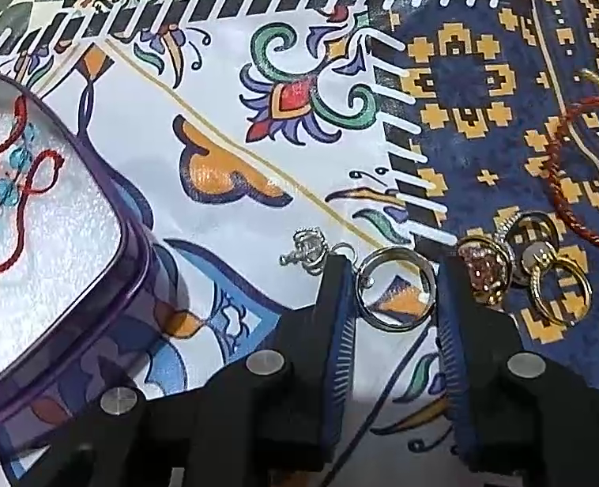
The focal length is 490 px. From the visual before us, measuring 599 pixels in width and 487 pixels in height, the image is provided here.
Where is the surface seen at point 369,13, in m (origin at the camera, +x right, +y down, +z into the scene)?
(0.022, -0.077, 0.149)

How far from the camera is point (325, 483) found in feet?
0.339

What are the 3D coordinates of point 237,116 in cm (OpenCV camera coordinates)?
(-2.0, -3.8, 14.4)

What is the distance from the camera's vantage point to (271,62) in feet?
0.496

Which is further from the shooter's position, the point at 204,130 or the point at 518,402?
the point at 204,130

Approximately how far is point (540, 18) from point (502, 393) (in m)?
0.150

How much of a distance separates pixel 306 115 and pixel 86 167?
7.1cm

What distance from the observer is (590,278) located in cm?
12.1

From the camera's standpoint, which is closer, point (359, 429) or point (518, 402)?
point (518, 402)

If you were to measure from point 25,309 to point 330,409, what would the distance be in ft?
0.217

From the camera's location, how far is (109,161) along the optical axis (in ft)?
0.450

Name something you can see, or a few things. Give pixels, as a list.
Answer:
- silver ring (396,277)
- heart-shaped tin (0,400)

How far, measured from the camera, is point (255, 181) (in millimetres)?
135

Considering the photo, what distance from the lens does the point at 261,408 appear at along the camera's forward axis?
0.078 meters

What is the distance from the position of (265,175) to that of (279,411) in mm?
75

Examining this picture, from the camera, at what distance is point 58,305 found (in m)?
0.089

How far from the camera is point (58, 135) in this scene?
0.352 feet

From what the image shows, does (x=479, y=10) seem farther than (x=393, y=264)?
Yes
